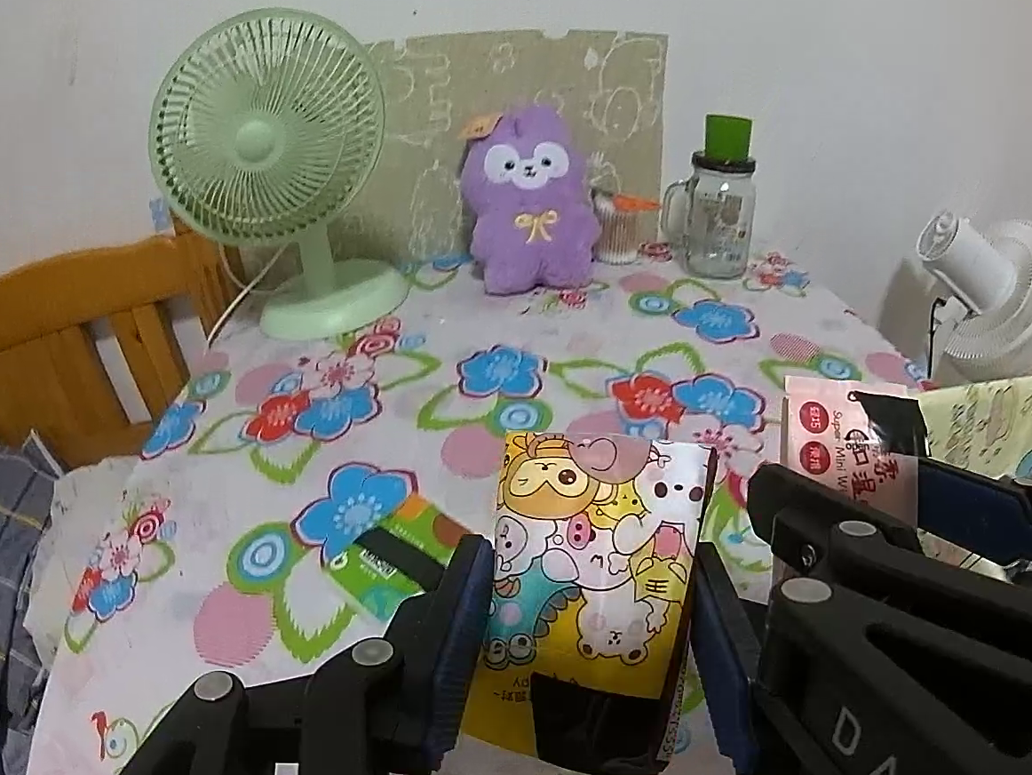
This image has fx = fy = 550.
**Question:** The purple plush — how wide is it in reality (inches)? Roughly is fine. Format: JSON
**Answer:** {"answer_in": 5}

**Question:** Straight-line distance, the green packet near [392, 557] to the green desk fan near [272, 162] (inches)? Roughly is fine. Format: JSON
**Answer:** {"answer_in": 13}

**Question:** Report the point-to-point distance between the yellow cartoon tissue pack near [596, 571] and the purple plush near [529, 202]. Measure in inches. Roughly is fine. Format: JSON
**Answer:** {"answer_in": 20}

